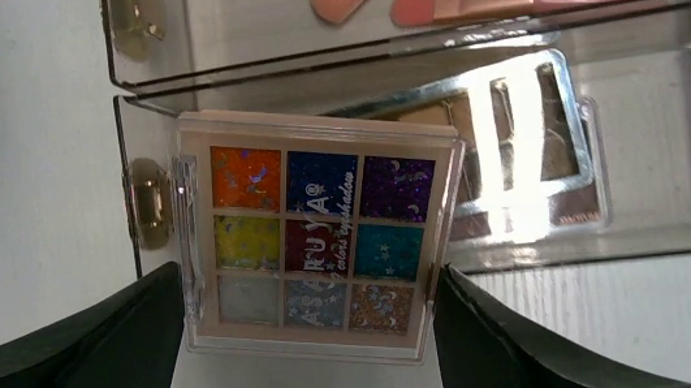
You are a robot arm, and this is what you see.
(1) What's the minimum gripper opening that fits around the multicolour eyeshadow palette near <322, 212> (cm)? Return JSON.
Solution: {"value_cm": 6.9}
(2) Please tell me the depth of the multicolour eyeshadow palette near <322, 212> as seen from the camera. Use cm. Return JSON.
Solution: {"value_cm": 13.6}
